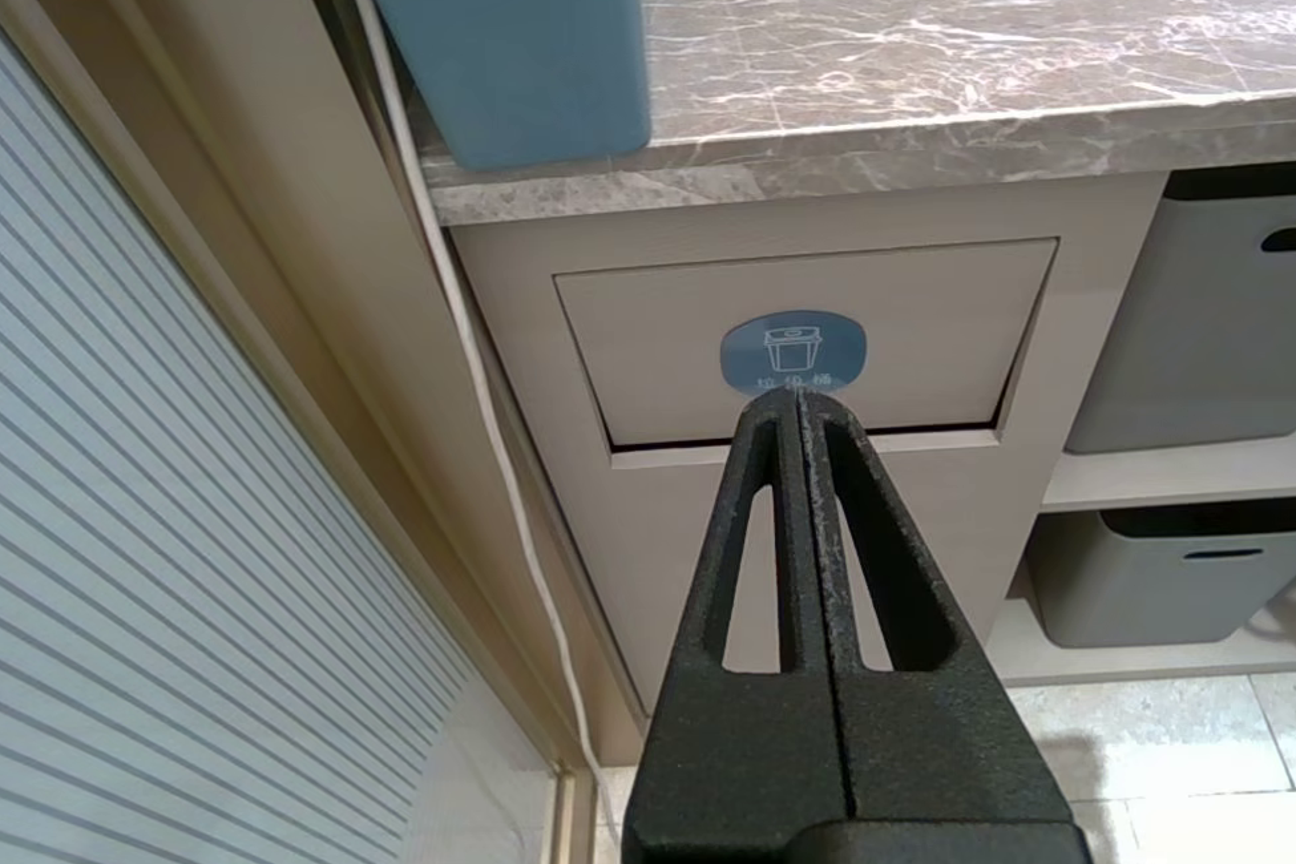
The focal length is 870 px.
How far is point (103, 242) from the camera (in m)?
0.337
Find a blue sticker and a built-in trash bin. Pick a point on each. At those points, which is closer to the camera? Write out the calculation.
Blue sticker: at (794, 346), depth ≈ 59.3 cm
Built-in trash bin: at (1154, 574), depth ≈ 92.9 cm
Compare the depths: 59.3 < 92.9
Closer: blue sticker
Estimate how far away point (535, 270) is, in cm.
51.5
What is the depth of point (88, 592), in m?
0.333
